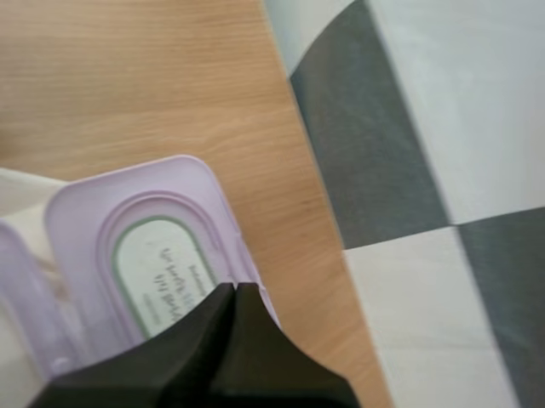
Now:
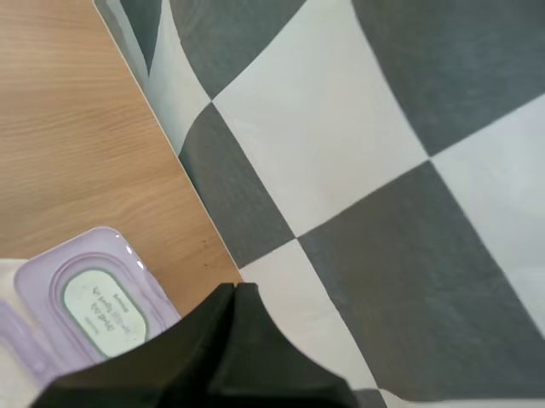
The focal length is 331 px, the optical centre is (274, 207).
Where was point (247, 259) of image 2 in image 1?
[362, 239]
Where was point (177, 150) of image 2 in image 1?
[290, 70]
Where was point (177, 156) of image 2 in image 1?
[289, 79]
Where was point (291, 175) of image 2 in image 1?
[483, 124]
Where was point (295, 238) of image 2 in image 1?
[455, 225]
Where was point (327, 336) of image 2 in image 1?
[465, 377]
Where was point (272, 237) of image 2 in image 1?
[412, 216]
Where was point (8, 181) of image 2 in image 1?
[68, 66]
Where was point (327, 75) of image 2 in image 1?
out of view
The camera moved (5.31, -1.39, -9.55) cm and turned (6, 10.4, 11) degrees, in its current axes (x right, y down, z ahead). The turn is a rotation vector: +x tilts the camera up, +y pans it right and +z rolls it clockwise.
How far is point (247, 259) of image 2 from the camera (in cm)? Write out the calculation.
Match in image 1: (362, 239)
Lens distortion: small
With the camera's turn undone = (362, 239) rotated by (-6, -10.4, -11) degrees = (309, 261)
Shift in x = 309 - 247 = 62 px
Pixels from centre = 309 - 274 = 35 px
Depth = (focal length × move right - pixels from centre × move ahead) / shift = (331 × 5.31 - 35 × (-9.55)) / 62 = (1757.61 - (-334.25)) / 62 = 2091.86 / 62 = 33.7 cm
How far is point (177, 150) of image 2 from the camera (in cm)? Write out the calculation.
Match in image 1: (290, 70)
Lens distortion: small
With the camera's turn undone = (290, 70) rotated by (-6, -10.4, -11) degrees = (208, 112)
Shift in y = 112 - 150 = -38 px
Pixels from centre = 112 - 207 = -95 px
Depth = (focal length × move down - pixels from centre × move ahead) / shift = (331 × (-1.39) - (-95) × (-9.55)) / (-38) = (-460.09 - 907.25) / (-38) = -1367.34 / (-38) = 36.0 cm
